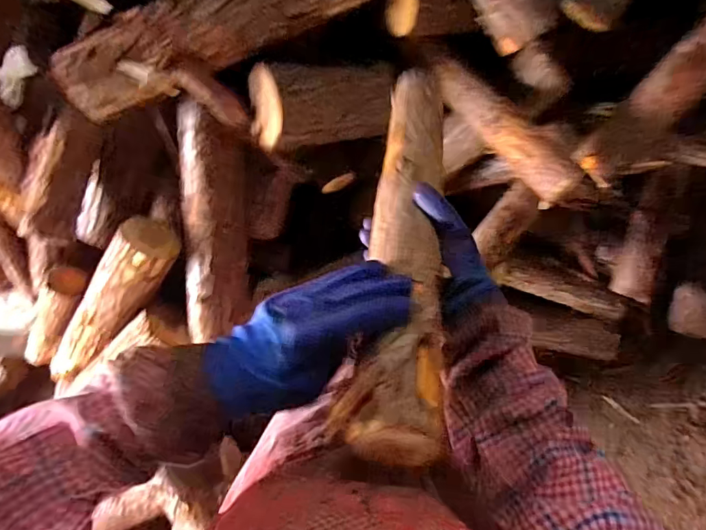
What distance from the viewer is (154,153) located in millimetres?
889

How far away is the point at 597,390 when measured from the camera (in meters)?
1.211

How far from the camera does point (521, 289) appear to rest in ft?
3.657

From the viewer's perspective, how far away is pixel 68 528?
0.315m

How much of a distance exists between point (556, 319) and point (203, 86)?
970mm

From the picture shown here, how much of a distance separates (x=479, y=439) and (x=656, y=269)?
2.861 ft

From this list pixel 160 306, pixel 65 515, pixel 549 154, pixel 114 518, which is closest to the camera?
pixel 65 515

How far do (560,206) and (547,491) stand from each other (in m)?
0.848

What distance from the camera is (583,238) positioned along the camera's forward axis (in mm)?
1062

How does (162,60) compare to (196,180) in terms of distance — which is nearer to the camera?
(162,60)

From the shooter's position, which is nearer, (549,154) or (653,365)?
(549,154)

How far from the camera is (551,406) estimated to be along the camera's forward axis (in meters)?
0.356

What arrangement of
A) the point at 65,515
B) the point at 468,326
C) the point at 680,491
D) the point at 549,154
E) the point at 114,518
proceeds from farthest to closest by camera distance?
the point at 680,491 → the point at 114,518 → the point at 549,154 → the point at 468,326 → the point at 65,515

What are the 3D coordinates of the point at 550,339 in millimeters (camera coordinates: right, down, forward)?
(521, 196, 1190)

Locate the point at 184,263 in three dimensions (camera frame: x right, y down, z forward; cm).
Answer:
(-32.6, -0.3, 92.4)

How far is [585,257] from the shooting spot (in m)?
1.076

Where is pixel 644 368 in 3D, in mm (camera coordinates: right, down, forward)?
(778, 275, 1190)

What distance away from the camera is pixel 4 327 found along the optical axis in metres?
1.403

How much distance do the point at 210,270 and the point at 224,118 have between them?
0.284 metres

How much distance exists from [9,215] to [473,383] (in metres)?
1.120

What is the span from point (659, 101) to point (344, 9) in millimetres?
536

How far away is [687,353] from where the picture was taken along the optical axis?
117.3 centimetres

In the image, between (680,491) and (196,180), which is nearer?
(196,180)
